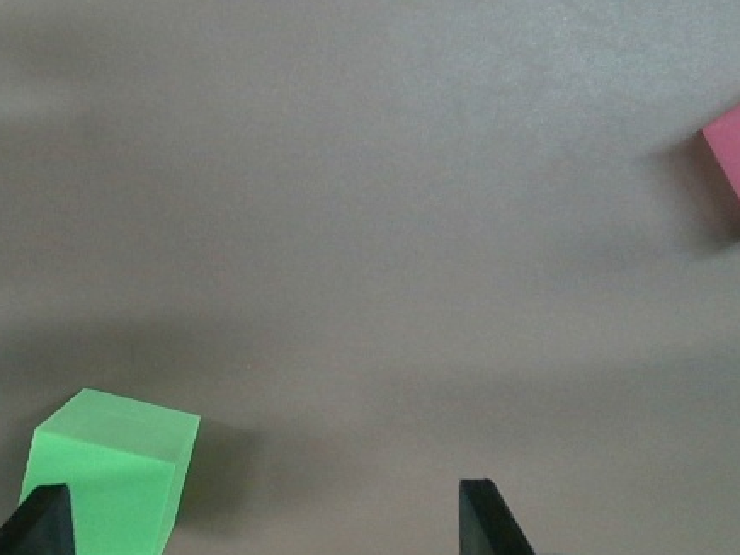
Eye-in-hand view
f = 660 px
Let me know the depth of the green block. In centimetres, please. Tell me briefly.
It's 24.4 centimetres away.
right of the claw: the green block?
no
